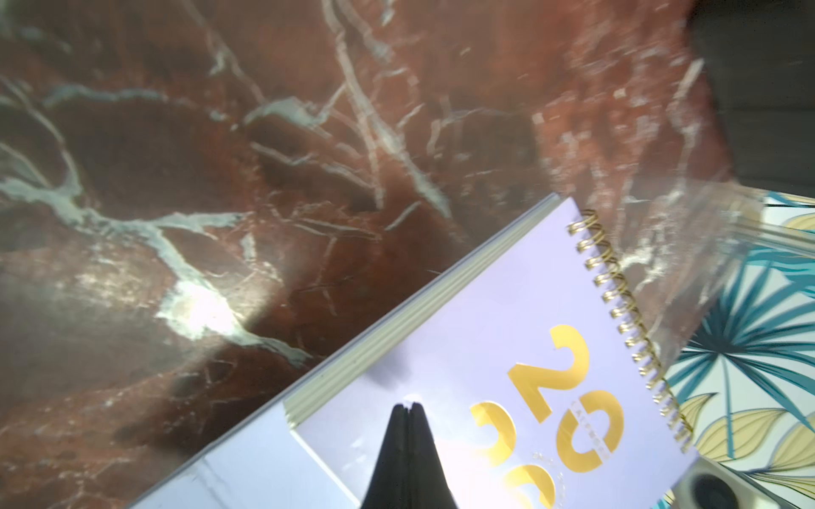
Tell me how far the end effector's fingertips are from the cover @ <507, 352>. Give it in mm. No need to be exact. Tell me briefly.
Estimated at 43mm.
